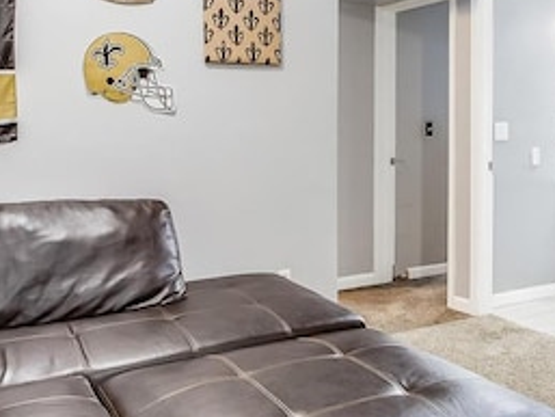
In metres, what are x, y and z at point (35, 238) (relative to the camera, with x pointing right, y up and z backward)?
(-0.86, -0.09, -2.46)

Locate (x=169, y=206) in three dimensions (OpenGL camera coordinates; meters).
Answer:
(-0.49, 0.03, -3.08)

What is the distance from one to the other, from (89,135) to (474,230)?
7.72 feet

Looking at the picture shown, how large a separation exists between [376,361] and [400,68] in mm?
3358

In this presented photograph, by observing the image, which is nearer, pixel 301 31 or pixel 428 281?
pixel 301 31

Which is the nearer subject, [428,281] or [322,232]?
[322,232]

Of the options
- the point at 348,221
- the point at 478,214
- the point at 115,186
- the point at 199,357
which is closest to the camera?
the point at 199,357

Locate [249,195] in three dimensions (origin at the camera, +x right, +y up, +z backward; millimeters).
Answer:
(-121, 79, -3250)

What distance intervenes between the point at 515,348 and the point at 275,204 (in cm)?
152

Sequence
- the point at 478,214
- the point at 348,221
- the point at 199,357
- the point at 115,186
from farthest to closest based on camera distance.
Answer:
the point at 348,221 → the point at 478,214 → the point at 115,186 → the point at 199,357

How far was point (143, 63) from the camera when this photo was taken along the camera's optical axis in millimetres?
2979

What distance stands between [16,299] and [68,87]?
0.98 meters

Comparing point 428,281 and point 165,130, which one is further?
point 428,281

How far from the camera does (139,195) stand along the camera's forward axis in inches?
119

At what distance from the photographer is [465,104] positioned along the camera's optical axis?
3.87m

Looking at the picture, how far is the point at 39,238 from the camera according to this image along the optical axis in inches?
97.1

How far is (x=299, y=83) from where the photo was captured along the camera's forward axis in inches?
130

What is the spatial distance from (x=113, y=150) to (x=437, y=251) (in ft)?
9.85

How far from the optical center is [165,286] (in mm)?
2552

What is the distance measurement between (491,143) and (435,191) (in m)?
1.20

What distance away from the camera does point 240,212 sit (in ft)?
10.6

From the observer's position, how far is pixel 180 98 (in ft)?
10.0

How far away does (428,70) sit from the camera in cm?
484
